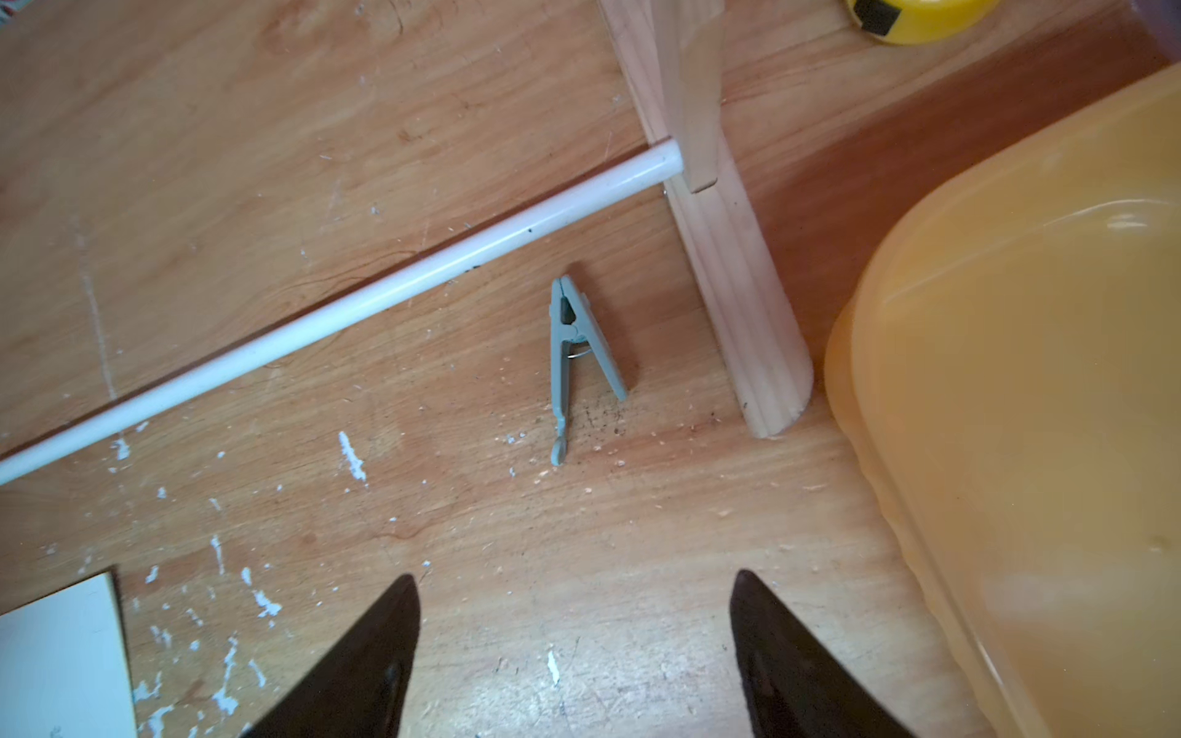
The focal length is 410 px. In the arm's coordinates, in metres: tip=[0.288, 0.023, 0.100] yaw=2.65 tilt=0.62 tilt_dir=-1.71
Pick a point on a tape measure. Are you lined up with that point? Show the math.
Tape measure: pixel (929, 24)
Spot straight below the gripper: (629, 508)
Offset right in the picture ≈ 0.117 m
Offset up in the picture ≈ 0.176 m
Picture right, in the arm's axes = (cos(yaw), sin(yaw)) = (cos(2.65), sin(2.65)) = (-0.882, 0.472)
Picture up, in the arm's axes = (-sin(yaw), cos(yaw)) = (-0.472, -0.882)
Move = offset right × picture right + offset up × picture up = 0.117 × (-0.882, 0.472) + 0.176 × (-0.472, -0.882) = (-0.186, -0.100) m
New position = tip + move = (0.288, 0.023) + (-0.186, -0.100) = (0.102, -0.077) m
Length of the move = √((-0.186)² + (-0.100)²) = 0.211 m
Lined up (within 0.02 m)? 0.211 ≥ 0.02, so no
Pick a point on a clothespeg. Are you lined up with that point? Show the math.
Clothespeg: pixel (572, 321)
Spot straight below the gripper: (629, 508)
Offset right in the picture ≈ -0.026 m
Offset up in the picture ≈ 0.078 m
Picture right, in the arm's axes = (cos(yaw), sin(yaw)) = (cos(2.65), sin(2.65)) = (-0.882, 0.472)
Picture up, in the arm's axes = (-sin(yaw), cos(yaw)) = (-0.472, -0.882)
Move = offset right × picture right + offset up × picture up = -0.026 × (-0.882, 0.472) + 0.078 × (-0.472, -0.882) = (-0.014, -0.081) m
New position = tip + move = (0.288, 0.023) + (-0.014, -0.081) = (0.274, -0.058) m
Length of the move = √((-0.014)² + (-0.081)²) = 0.082 m
Lined up (within 0.02 m)? 0.082 ≥ 0.02, so no
